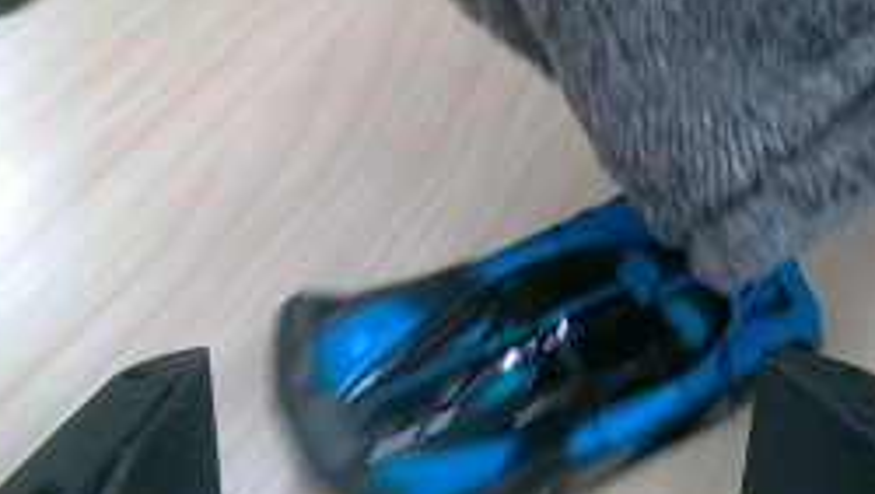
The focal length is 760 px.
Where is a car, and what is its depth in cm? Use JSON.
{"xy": [484, 380], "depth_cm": 17.6}
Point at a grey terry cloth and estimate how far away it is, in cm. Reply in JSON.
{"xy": [712, 33], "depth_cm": 14.7}
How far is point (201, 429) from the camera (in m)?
0.085
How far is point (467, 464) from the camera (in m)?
0.166
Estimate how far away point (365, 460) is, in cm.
16.3
